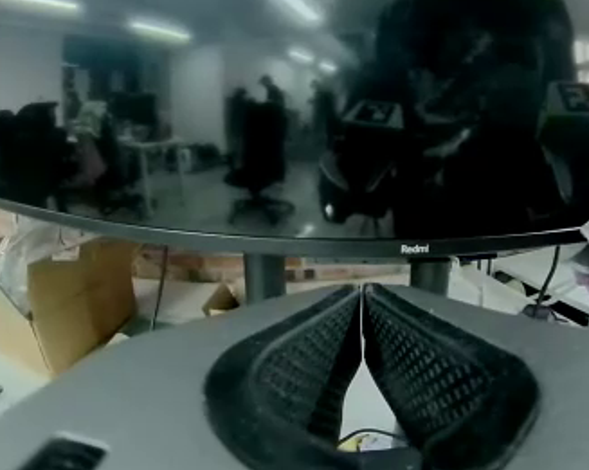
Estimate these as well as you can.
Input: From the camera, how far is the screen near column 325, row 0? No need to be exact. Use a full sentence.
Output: In camera coordinates, the screen near column 325, row 0 has a depth of 15 centimetres.
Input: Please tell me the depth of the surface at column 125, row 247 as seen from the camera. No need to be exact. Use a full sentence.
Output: The photo places the surface at column 125, row 247 at a depth of 80 centimetres.
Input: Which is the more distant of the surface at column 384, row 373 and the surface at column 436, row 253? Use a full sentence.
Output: Ranking the surface at column 384, row 373 and the surface at column 436, row 253 by depth, the farther comes out as the surface at column 436, row 253.
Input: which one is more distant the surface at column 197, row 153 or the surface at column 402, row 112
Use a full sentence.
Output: As for the surface at column 197, row 153 and the surface at column 402, row 112, the farther away is the surface at column 197, row 153.
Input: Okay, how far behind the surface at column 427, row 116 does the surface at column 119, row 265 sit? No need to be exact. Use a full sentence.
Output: The range offset of the surface at column 119, row 265 beyond the surface at column 427, row 116 is 63 centimetres.
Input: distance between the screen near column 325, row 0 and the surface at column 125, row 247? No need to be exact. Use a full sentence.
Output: As the crow flies, the screen near column 325, row 0 to the surface at column 125, row 247 is 86 centimetres.
